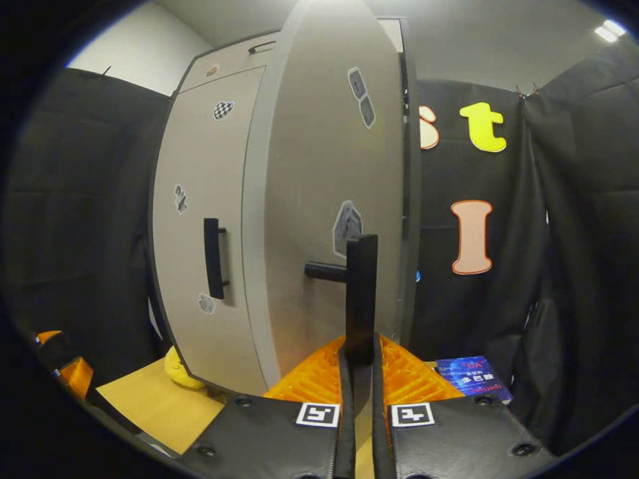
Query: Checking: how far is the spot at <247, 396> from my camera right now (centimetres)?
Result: 7.6
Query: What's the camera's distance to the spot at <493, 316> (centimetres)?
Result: 57.7
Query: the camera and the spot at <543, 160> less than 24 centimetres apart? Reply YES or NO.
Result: NO.
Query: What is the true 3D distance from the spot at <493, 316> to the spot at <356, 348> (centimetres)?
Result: 71.4
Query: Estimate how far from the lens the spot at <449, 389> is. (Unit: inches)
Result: 3.0
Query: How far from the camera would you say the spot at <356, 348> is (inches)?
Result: 4.8
